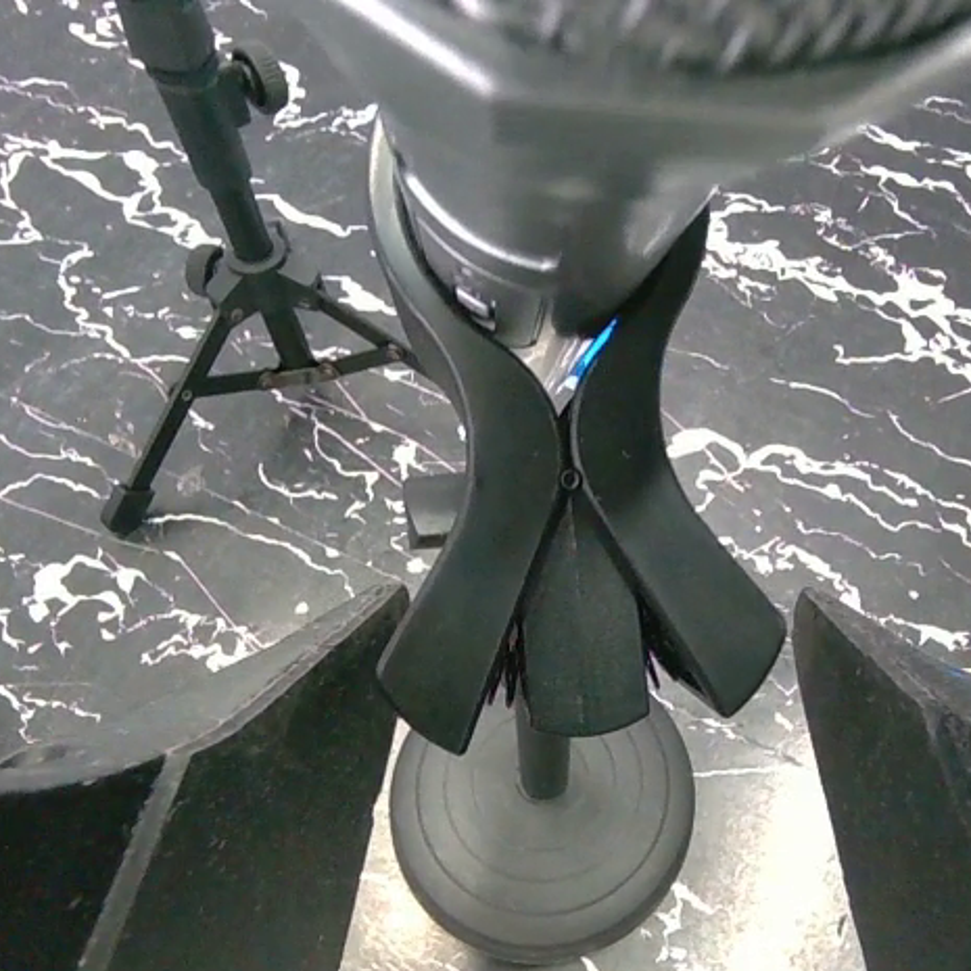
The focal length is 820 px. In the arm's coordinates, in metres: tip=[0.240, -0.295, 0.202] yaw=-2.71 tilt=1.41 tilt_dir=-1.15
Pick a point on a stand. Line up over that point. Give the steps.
Stand: at (539, 836)
Spot straight below the gripper: (564, 802)
Error right in the picture ≈ -0.009 m
Error up in the picture ≈ -0.011 m
Picture right, in the arm's axes = (cos(yaw), sin(yaw)) = (cos(-2.71), sin(-2.71)) = (-0.908, -0.418)
Picture up, in the arm's axes = (-sin(yaw), cos(yaw)) = (0.418, -0.908)
Move = error right * picture right + error up * picture up = -0.009 * (-0.908, -0.418) + (-0.011) * (0.418, -0.908) = (0.004, 0.014) m
Goal = tip + move = (0.240, -0.295) + (0.004, 0.014) = (0.244, -0.281) m
Distance to move = sqrt(0.004^2 + 0.014^2) = 0.015 m
Lined up to begin with (within 0.02 m)? 0.015 < 0.02, so yes
